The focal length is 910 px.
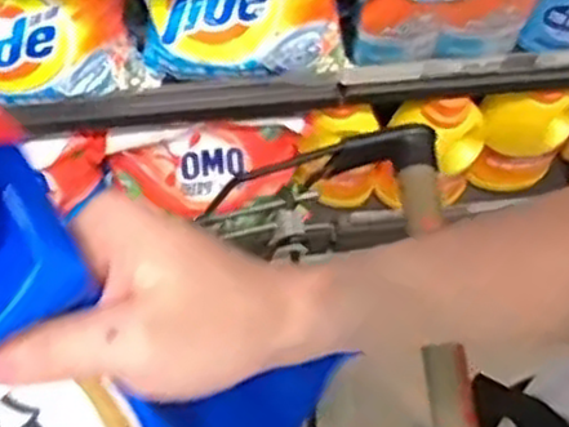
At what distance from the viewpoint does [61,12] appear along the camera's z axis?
0.903 m

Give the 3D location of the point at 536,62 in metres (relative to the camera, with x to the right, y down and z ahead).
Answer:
(0.298, -0.181, 1.081)

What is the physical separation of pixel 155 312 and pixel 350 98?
852 mm

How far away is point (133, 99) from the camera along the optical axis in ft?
3.545

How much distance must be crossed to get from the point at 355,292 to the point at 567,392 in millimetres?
314

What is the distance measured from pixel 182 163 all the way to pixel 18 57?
0.332m

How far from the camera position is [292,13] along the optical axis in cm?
94.6

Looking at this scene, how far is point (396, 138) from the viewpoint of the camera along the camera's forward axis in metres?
0.622

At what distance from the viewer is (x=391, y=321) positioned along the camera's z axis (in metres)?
0.339

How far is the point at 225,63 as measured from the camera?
993mm

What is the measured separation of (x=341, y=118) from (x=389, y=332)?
82.7 cm

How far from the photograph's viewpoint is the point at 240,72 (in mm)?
1011

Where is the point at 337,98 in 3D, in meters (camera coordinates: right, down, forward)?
(0.063, -0.139, 1.088)

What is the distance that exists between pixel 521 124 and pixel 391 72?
0.267 m

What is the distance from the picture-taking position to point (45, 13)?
900mm

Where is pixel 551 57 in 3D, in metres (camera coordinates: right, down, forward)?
(0.315, -0.186, 1.077)

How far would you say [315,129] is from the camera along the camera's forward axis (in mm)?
1165
